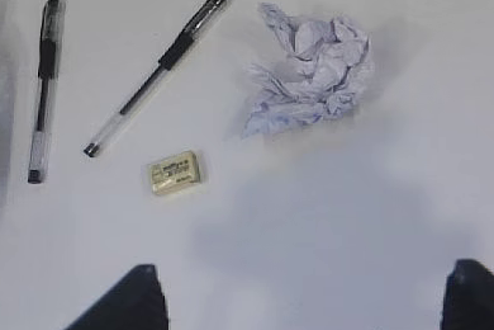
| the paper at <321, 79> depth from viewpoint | 39.8 cm |
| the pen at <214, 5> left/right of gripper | left |
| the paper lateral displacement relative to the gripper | 1.9 cm to the right |
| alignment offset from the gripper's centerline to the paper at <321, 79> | 1.9 cm to the right and 5.0 cm down |
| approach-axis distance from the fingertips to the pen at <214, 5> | 36.4 cm |
